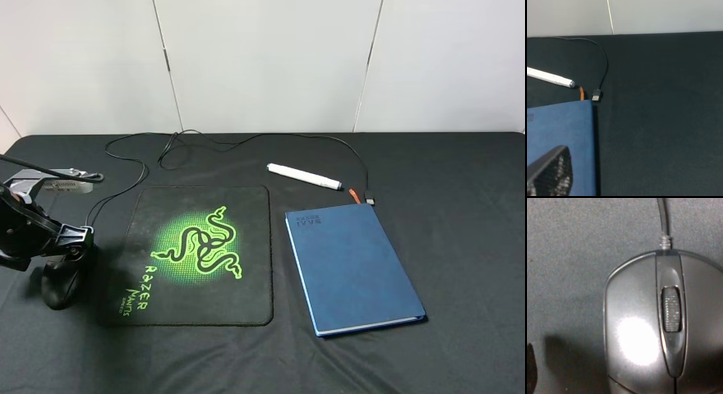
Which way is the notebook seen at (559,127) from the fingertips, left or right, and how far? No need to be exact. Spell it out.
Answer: Left: one hundred fifty-nine millimetres.
